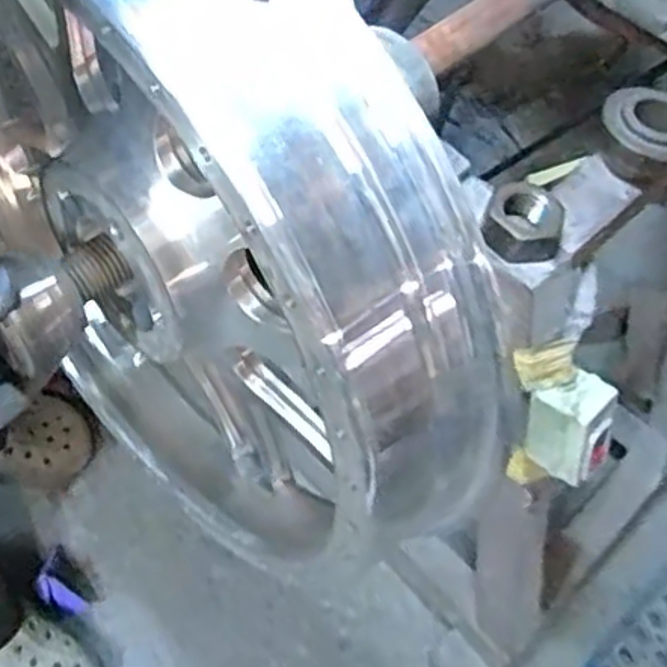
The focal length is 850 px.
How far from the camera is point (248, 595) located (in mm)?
1105

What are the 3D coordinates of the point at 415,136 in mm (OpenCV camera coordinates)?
(35, -90, 378)

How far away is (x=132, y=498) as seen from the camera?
3.694 feet

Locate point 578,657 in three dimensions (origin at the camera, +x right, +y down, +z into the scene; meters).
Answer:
(0.279, 0.372, 1.164)

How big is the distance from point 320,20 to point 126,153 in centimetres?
18.5

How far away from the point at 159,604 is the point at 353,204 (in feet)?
2.767

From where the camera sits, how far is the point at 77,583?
1061 mm

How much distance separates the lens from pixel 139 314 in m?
0.569

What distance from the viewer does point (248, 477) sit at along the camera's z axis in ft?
2.429

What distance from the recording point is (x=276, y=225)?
0.359m

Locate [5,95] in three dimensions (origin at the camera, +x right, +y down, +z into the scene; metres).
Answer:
(-0.288, -0.207, 0.682)

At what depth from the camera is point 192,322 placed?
1.715 feet

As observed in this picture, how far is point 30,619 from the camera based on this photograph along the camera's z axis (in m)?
1.004

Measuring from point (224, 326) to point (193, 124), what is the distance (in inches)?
7.73

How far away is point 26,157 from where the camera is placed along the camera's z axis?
0.728 meters
